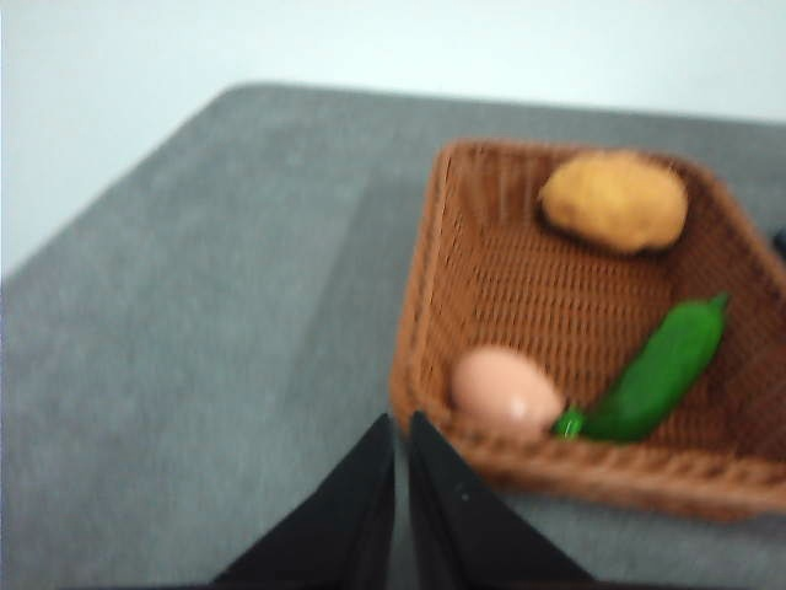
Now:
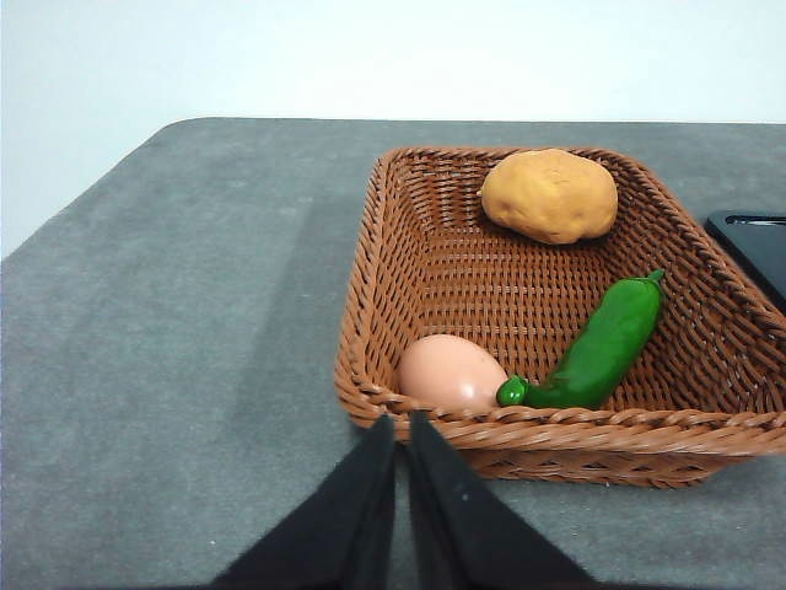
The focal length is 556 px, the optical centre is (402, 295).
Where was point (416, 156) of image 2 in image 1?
[479, 150]
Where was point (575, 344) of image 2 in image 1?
[630, 368]
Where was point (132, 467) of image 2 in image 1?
[187, 444]
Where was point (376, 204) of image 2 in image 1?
[436, 202]
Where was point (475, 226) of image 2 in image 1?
[533, 226]
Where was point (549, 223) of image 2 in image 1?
[612, 233]
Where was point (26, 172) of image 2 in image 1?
[89, 125]
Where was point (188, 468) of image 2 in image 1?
[240, 450]
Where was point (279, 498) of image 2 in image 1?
hidden
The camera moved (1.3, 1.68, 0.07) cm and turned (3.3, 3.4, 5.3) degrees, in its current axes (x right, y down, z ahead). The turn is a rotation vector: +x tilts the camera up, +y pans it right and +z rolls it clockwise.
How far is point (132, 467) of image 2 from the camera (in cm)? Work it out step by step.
Same point in image 1: (187, 444)
Lens distortion: small
Without the rotation = (187, 444) rotated by (-3.3, -3.4, -5.3) degrees = (161, 505)
Parallax in y = 505 - 467 = 38 px
Pixels from centre = 505 - 295 = 210 px
Depth = (focal length * move down - pixels from centre * move ahead) / parallax = (556 * 1.68 - 210 * 0.07) / 38 = (934.08 - 14.7) / 38 = 919.38 / 38 = 24.2 cm
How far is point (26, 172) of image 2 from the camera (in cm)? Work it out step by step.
Same point in image 1: (89, 125)
Lens distortion: small
Without the rotation = (89, 125) rotated by (-3.3, -3.4, -5.3) degrees = (36, 185)
Parallax in y = 185 - 172 = 13 px
Pixels from centre = 185 - 295 = -110 px
Depth = (focal length * move down - pixels from centre * move ahead) / parallax = (556 * 1.68 - (-110) * 0.07) / 13 = (934.08 - (-7.7)) / 13 = 941.78 / 13 = 72.4 cm
